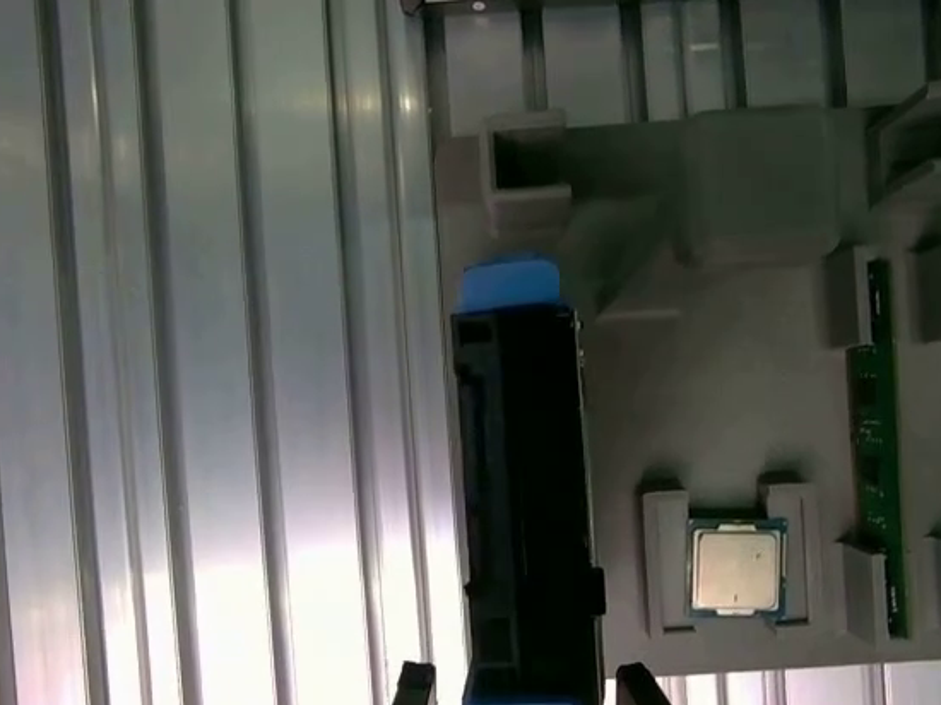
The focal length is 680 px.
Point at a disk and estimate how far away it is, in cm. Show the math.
Location: (531, 497)
Edge pixels: (464, 542), (589, 538)
Apparent span = √((589 − 464)² + (542 − 538)²) = 125 px
Physical span ≈ 2.2 cm
Depth = focal length × physical span / apparent span = 680 × 2.2 / 125 = 12.0 cm
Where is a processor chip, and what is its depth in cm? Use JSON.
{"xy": [736, 570], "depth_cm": 25.1}
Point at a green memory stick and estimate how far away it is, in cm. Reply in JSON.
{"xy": [878, 461], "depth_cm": 24.5}
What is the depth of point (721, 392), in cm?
26.3
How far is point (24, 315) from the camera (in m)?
0.279
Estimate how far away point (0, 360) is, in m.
0.279
